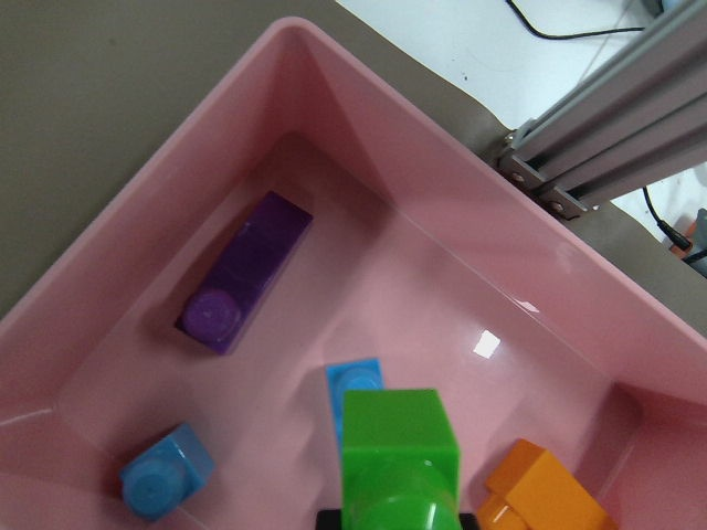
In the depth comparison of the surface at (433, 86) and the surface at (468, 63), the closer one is the surface at (433, 86).
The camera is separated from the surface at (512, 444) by 32.2 centimetres.
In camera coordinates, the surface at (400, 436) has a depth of 13.6 centimetres.
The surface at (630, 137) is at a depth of 25.4 centimetres.
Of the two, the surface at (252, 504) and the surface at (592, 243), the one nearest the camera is the surface at (252, 504).
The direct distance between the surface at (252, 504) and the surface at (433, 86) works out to 28.8 centimetres.
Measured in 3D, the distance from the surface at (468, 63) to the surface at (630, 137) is 25.8 centimetres.
